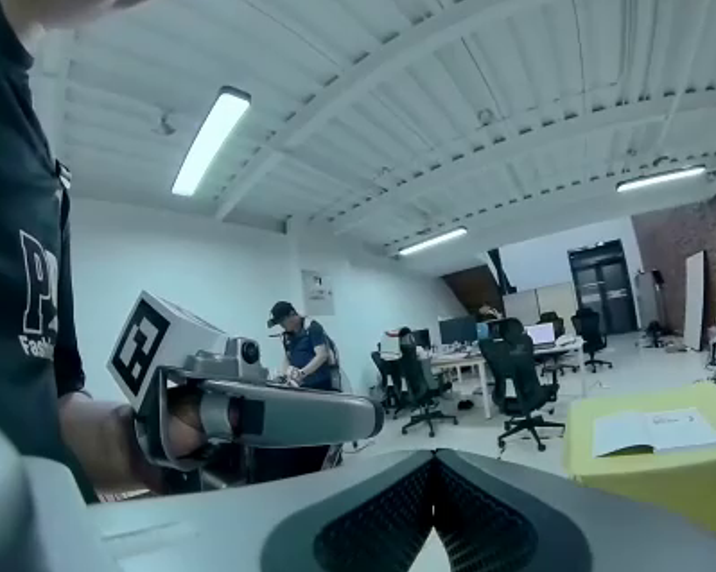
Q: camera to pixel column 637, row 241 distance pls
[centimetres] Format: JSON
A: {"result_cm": 394}
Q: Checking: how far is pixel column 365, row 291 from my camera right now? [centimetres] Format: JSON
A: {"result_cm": 439}
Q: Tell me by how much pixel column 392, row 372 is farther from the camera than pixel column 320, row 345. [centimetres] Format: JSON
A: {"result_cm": 125}
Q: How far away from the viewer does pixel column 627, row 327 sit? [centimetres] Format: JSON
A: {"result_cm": 400}
